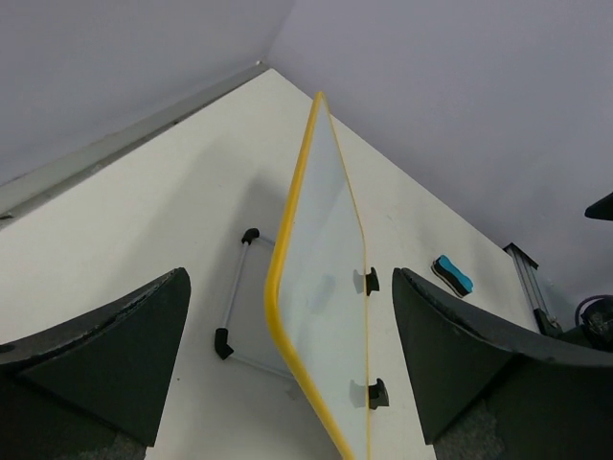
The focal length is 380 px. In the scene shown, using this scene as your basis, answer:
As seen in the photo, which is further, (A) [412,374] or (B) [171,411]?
(B) [171,411]

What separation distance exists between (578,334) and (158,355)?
765 millimetres

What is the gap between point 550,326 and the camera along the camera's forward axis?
0.736 m

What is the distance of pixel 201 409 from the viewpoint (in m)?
0.274

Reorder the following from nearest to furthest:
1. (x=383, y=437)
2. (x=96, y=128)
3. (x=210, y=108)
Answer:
(x=383, y=437) → (x=96, y=128) → (x=210, y=108)

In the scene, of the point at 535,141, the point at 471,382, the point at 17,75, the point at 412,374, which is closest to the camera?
the point at 471,382

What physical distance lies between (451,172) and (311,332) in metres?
0.757

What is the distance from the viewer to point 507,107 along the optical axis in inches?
30.13

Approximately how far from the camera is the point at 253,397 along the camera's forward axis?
0.995ft

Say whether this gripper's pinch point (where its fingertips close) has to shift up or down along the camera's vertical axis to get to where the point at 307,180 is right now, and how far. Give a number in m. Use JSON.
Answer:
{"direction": "up", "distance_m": 0.055}

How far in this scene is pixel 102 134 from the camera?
39.5 cm

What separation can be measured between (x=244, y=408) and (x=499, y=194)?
2.598ft

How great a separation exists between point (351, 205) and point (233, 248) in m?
0.144

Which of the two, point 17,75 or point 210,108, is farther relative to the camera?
point 210,108

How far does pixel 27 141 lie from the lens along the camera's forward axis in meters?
0.304

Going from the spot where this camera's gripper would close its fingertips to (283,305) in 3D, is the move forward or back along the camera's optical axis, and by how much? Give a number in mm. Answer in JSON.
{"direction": "forward", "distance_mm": 31}

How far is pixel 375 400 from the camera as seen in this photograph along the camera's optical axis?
1.110ft

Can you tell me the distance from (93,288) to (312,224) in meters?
0.175

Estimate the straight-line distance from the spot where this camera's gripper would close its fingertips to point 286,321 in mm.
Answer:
41

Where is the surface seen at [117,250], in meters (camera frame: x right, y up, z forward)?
(-0.158, -0.014, 0.317)

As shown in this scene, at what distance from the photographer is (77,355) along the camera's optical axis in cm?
7.7

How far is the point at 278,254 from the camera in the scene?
7.69 inches

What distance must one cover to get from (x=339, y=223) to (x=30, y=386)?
30.7 centimetres

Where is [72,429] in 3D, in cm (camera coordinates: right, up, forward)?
(-4.7, -4.0, 7.6)

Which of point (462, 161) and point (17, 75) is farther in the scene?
point (462, 161)

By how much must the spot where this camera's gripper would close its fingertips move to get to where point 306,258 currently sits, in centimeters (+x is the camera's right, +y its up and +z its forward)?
(0.7, 0.2, 8.5)

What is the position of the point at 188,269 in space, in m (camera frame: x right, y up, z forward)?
(-0.107, -0.033, 0.346)
